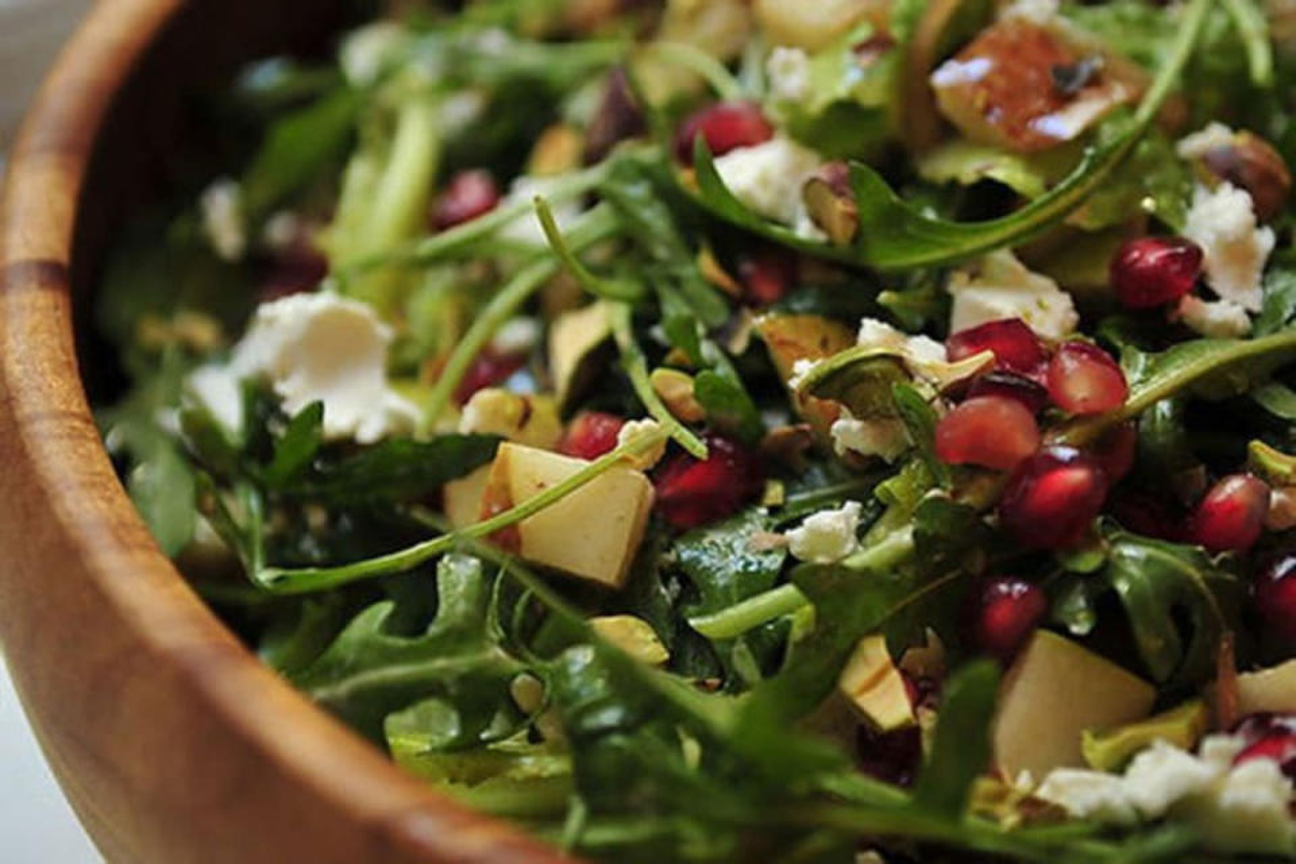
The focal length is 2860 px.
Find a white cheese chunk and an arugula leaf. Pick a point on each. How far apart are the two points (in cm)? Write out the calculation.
White cheese chunk: at (313, 366), depth ≈ 26.5 cm
Arugula leaf: at (419, 660), depth ≈ 22.7 cm
Difference across the image ≈ 2.7 cm
Depth difference = 26.5 - 22.7 = 3.8 cm
Total distance = √(difference across the image² + depth difference²) = √(2.7² + 3.8²) = 4.7 cm
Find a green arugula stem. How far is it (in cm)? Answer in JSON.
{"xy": [447, 540], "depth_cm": 23.3}
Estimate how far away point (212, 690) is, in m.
0.199
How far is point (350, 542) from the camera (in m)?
0.259
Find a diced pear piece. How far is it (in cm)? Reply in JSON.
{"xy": [574, 519], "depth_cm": 23.9}
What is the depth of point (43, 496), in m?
0.219
